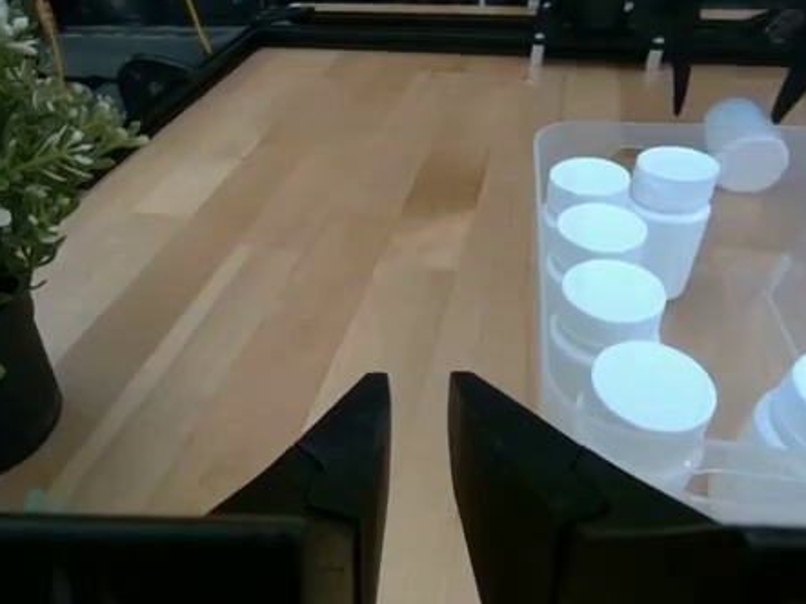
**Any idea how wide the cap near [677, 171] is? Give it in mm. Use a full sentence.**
A grasp on the cap near [677, 171] requires a jaw opening of about 35 millimeters.

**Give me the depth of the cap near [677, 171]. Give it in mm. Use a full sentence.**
Measured from the camera, the cap near [677, 171] is 272 millimeters away.

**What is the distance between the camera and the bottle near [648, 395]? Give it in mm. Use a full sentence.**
Measured from the camera, the bottle near [648, 395] is 179 millimeters away.

